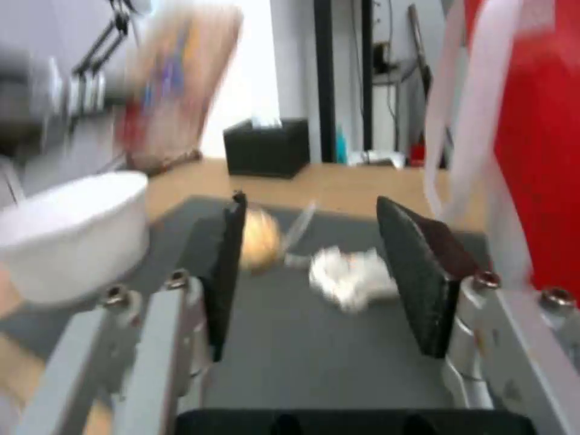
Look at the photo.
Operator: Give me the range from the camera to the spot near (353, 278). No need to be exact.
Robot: Approximately 36 cm.
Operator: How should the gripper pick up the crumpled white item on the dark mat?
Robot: Close the fingers gently around its middle and lift it slowly.
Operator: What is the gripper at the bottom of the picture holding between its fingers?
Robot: Nothing, its fingers are open
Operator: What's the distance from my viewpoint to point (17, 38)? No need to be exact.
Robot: Approximately 97 cm.
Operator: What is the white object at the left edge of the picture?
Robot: A white bowl or tub
